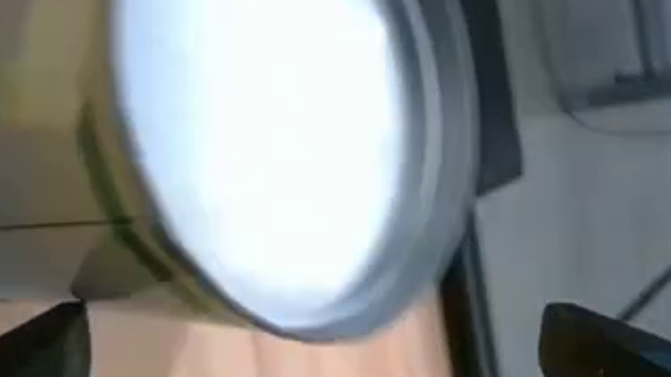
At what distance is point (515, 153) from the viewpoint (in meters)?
2.146

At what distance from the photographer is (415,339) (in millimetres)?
352

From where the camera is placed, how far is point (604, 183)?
2571 millimetres

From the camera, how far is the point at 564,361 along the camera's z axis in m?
0.104

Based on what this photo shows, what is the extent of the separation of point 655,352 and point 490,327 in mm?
311

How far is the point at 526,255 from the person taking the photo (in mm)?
2108

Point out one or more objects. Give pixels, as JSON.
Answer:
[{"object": "can", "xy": [204, 100]}]

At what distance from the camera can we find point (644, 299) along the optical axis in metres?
2.770

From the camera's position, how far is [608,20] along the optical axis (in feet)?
8.240

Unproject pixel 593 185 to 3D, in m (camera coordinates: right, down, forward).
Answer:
(0.890, -0.009, 2.498)

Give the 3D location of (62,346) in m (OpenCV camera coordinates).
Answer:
(-0.037, 0.021, 0.087)

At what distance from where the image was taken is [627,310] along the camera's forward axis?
262.7cm
